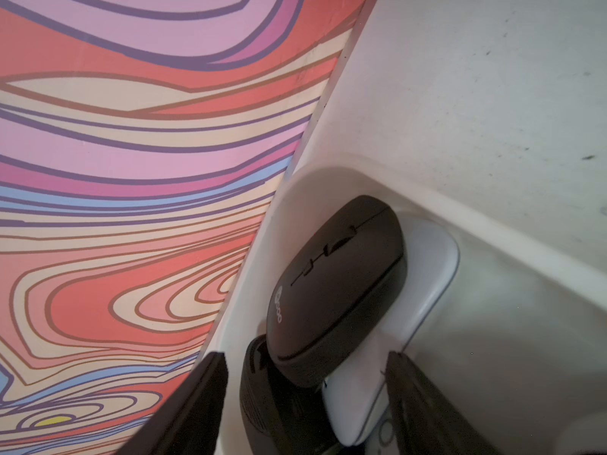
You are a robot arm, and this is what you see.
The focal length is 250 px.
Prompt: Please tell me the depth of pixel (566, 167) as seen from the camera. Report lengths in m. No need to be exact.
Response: Approximately 0.10 metres.

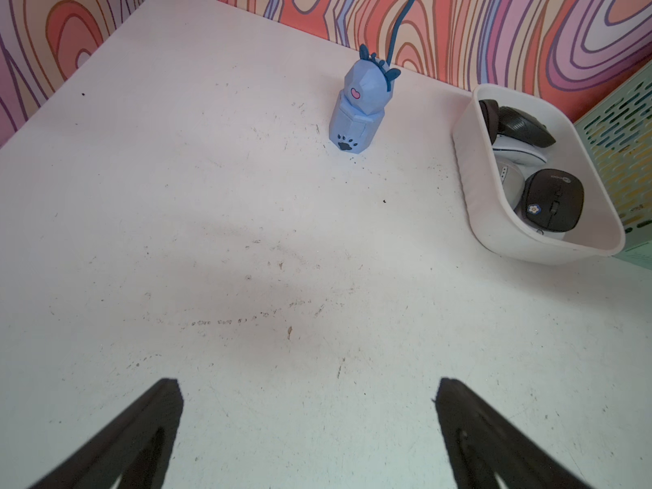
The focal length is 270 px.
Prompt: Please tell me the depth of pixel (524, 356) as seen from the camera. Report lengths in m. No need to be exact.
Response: Approximately 0.31 metres.

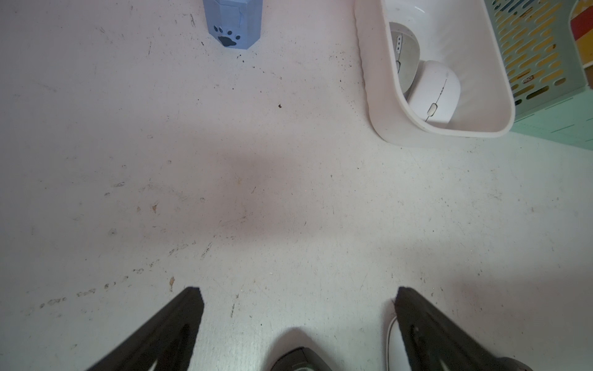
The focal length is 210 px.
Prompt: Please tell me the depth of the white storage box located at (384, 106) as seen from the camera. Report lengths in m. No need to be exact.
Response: Approximately 0.23 metres.

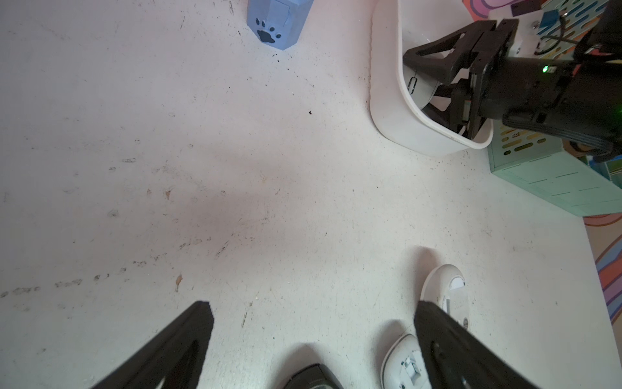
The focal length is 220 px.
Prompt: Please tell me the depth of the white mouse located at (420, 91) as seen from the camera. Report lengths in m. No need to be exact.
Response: Approximately 0.29 metres.

